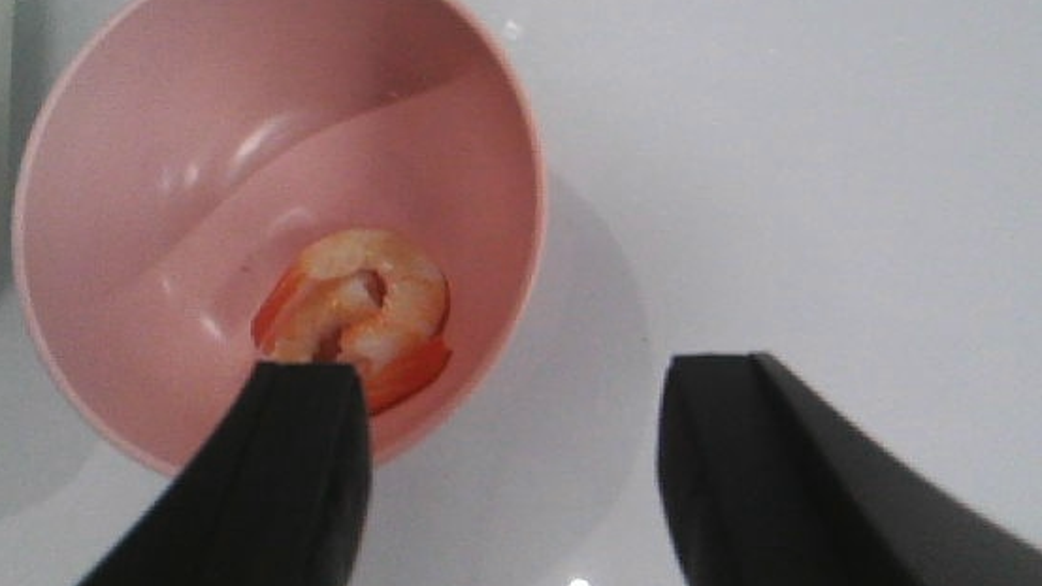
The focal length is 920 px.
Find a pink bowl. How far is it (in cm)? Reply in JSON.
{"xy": [289, 95], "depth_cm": 27.2}
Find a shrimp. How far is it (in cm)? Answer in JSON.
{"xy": [360, 298], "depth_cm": 26.2}
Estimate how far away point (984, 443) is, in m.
0.25
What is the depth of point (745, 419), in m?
0.10
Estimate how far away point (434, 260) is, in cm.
26.7
